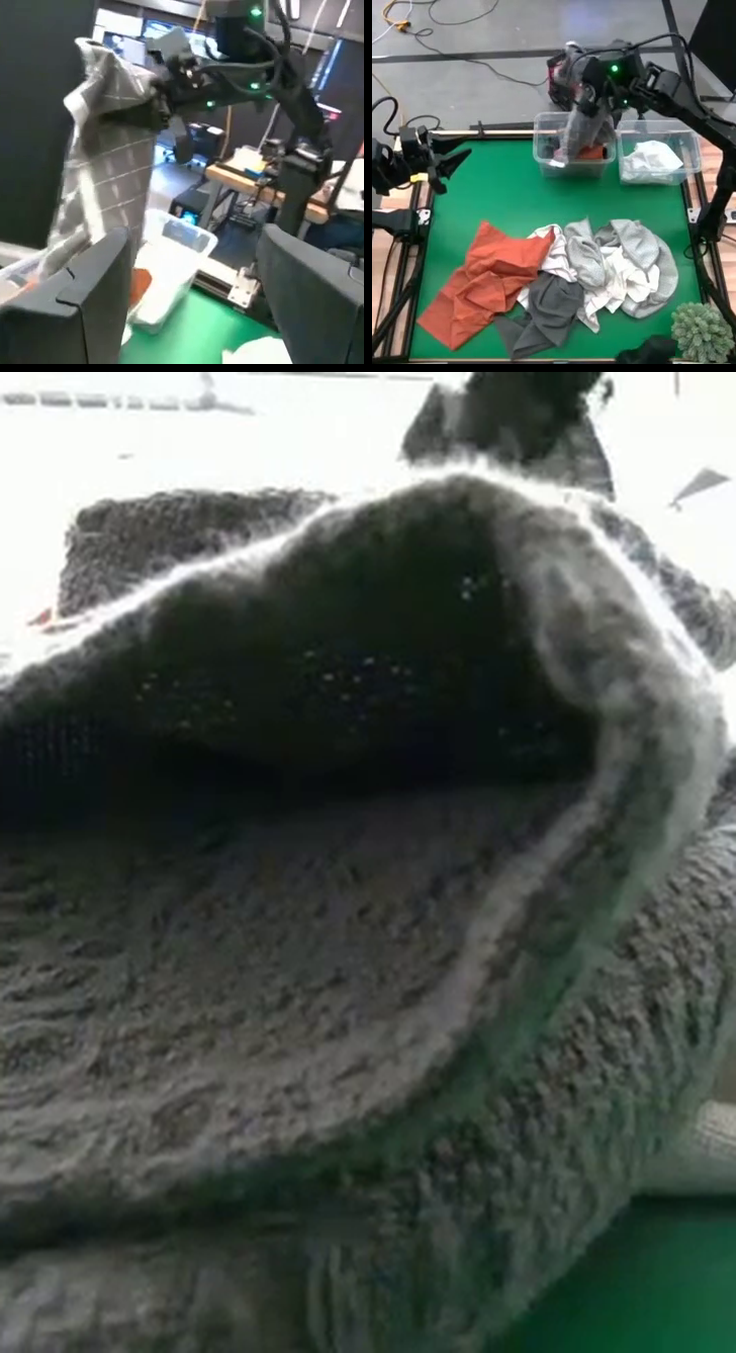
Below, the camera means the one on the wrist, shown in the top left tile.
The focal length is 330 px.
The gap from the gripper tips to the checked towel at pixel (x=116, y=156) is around 301 mm.
